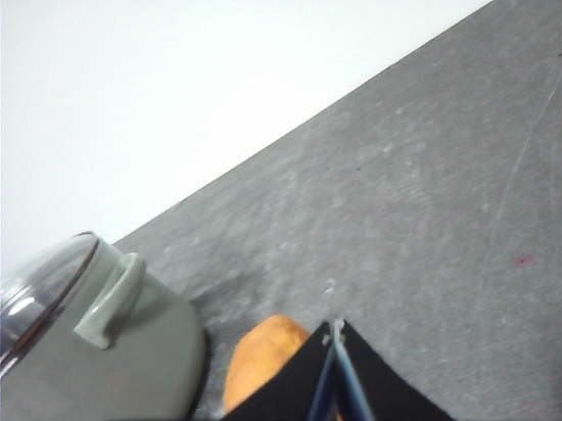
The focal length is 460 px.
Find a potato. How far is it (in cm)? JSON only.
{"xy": [261, 362], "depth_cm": 26.9}
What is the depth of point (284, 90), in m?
0.773
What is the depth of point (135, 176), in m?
0.905
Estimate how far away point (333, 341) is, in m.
0.114
